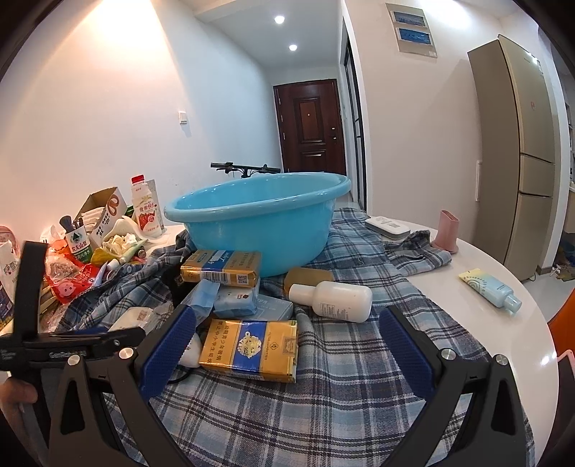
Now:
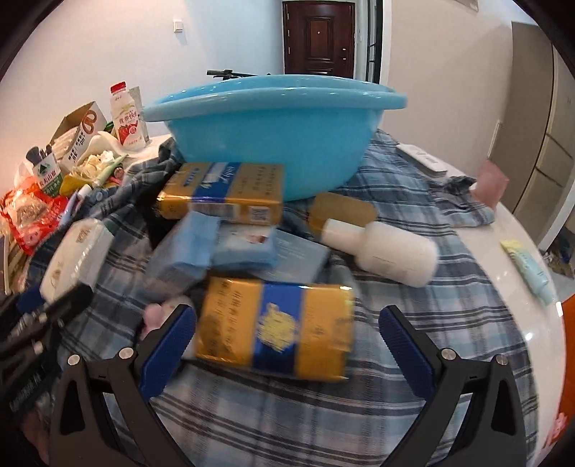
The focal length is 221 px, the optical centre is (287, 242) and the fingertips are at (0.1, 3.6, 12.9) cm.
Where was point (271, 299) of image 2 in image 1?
[248, 329]
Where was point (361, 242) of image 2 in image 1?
[313, 296]
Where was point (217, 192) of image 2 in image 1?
[218, 266]
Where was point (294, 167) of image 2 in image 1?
[269, 251]
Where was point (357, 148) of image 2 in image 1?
[317, 232]
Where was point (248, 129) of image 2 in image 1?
[236, 228]
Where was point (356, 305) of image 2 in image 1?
[309, 336]
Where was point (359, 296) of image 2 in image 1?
[313, 331]
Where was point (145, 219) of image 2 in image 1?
[169, 288]
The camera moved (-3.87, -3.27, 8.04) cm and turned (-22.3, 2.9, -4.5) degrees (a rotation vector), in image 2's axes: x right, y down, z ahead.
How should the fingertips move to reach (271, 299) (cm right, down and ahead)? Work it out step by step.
Match in image 1: (248, 329)
Lens distortion: too large to triangulate
Depth by eye ≈ 12.1 cm
Right of the camera = (x - centre x) × depth / focal length = (271 - 287) × 12.1 / 221 = -0.9 cm
Down from the camera = (y - centre y) × depth / focal length = (299 - 242) × 12.1 / 221 = 3.1 cm
Offset = (right, down, depth) - fingertips = (-0.9, 3.1, 12.1) - (0.1, 3.6, 12.9) = (-1.0, -0.5, -0.8) cm
Would the fingertips close on that exact spot? yes
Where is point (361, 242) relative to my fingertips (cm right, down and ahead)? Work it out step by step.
Match in image 1: (313, 296)
Lens distortion: small
Without the rotation = (313, 296) rotated by (22.3, -2.9, 4.5) degrees = (300, 210)
Shift in x = 300 - 361 = -61 px
Pixels from centre = 300 - 287 = 13 px
Depth = (focal length × move right - pixels from centre × move ahead) / shift = (221 × (-3.87) - 13 × 8.04) / (-61) = (-855.27 - 104.52) / (-61) = -959.79 / (-61) = 15.7 cm
Right of the camera ≈ 5.5 cm
Down from the camera ≈ 0.0 cm
Offset = (right, down, depth) - fingertips = (5.5, 0.0, 15.7) - (0.1, 3.6, 12.9) = (5.4, -3.6, 2.8) cm
Would the fingertips close on that exact spot? no
